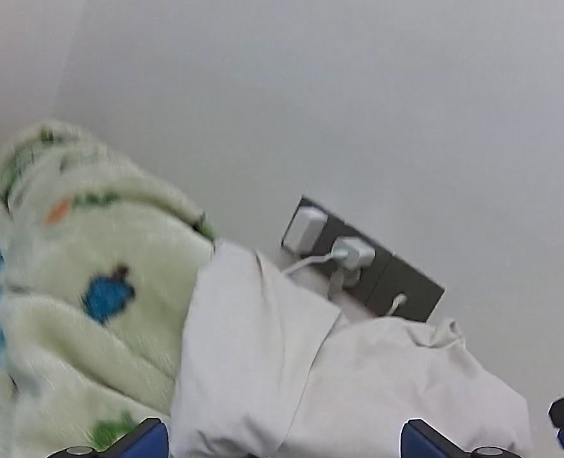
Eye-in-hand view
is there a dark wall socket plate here Yes
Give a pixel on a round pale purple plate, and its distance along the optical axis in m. I don't see a round pale purple plate.
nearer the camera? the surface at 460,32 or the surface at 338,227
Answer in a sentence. The surface at 460,32 sits closer.
